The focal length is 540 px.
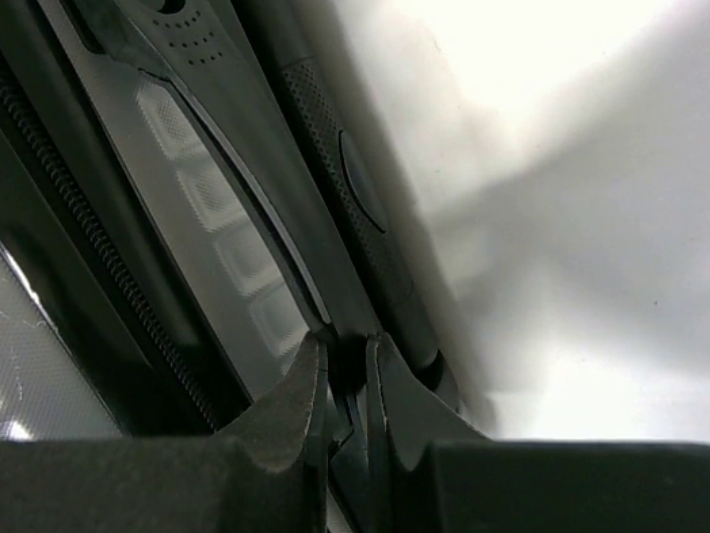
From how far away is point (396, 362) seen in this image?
11.5 cm

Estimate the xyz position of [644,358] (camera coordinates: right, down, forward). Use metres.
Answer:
(0.092, 0.029, 0.167)

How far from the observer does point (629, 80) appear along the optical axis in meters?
0.129

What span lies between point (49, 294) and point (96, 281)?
0.43 inches

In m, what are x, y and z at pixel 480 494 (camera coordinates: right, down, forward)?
(0.008, 0.014, 0.034)

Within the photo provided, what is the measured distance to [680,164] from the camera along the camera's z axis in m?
0.131

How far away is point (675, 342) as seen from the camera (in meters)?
0.157

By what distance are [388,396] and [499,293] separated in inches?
4.42

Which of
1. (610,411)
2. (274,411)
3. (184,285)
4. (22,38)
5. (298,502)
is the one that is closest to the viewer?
(298,502)

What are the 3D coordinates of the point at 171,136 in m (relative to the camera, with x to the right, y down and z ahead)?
(-0.049, -0.035, 0.143)

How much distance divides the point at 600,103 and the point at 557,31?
2.2cm

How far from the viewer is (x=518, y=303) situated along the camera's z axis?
19.2 centimetres

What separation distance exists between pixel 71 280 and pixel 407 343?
110 mm

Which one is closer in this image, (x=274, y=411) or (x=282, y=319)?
(x=274, y=411)

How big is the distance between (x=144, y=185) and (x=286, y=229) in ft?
0.130

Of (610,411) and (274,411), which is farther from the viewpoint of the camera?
(610,411)

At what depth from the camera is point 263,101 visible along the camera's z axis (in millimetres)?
142

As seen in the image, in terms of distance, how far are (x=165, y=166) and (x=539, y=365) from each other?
148mm

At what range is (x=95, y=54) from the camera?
0.128 metres

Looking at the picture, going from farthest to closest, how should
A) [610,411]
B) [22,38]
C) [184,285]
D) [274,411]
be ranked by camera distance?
[610,411] > [184,285] > [22,38] > [274,411]

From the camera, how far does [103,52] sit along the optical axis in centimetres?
12.9

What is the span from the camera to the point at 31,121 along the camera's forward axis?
0.121 metres

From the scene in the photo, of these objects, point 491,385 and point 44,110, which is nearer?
point 44,110
